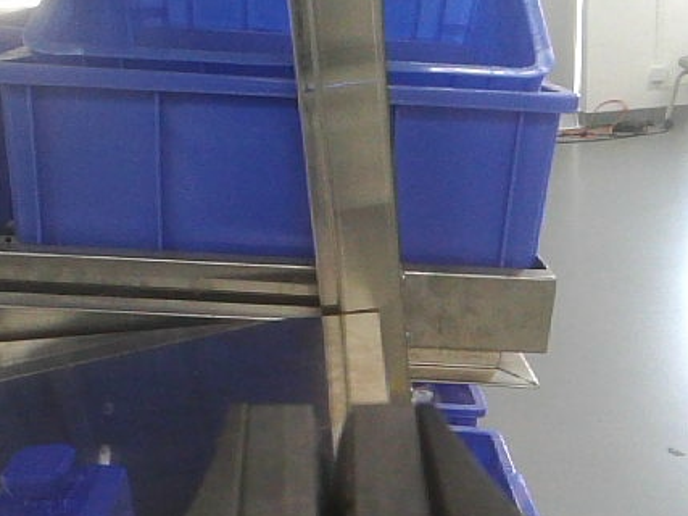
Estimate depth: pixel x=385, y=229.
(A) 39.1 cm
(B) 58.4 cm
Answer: (B) 58.4 cm
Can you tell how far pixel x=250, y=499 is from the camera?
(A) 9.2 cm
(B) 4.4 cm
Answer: (A) 9.2 cm
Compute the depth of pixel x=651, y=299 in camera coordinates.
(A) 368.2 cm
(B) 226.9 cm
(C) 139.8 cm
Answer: (B) 226.9 cm
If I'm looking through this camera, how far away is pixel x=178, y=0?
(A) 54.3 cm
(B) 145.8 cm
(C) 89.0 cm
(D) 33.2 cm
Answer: (C) 89.0 cm
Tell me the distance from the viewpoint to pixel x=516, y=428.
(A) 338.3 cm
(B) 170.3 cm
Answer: (B) 170.3 cm
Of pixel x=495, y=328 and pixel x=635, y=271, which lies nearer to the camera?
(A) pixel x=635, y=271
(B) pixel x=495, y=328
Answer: (B) pixel x=495, y=328
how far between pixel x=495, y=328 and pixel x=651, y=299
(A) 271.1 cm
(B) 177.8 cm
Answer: (B) 177.8 cm
